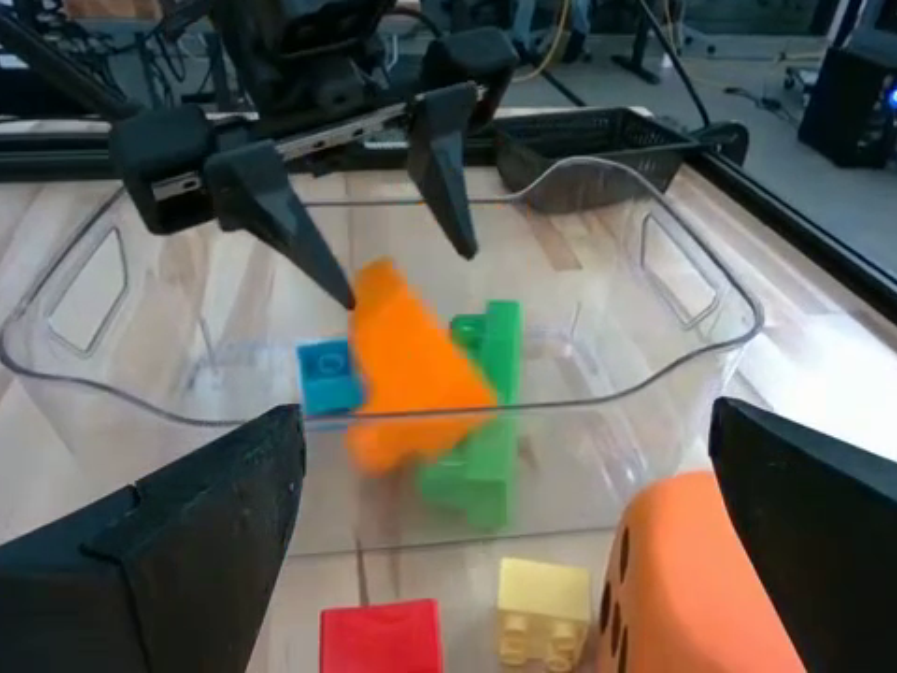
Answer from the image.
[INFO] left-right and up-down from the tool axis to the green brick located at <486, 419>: 3 mm to the left, then 41 mm down
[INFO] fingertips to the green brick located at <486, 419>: 92 mm
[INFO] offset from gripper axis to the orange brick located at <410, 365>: 32 mm to the left, then 45 mm down
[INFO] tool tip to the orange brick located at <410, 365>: 147 mm
